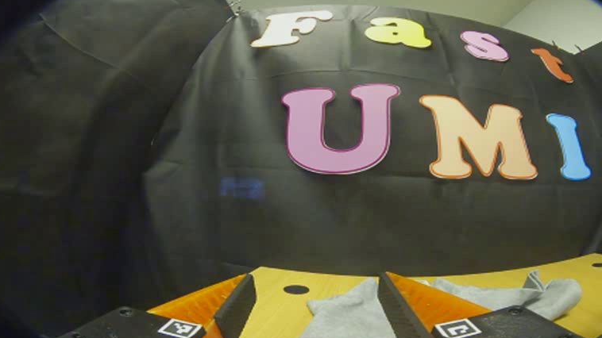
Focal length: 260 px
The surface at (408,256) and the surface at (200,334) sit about 60.6cm from each other.
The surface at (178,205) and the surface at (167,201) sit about 4.0cm from each other.
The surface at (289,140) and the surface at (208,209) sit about 31.1cm from each other.
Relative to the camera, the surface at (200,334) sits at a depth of 6.2cm.
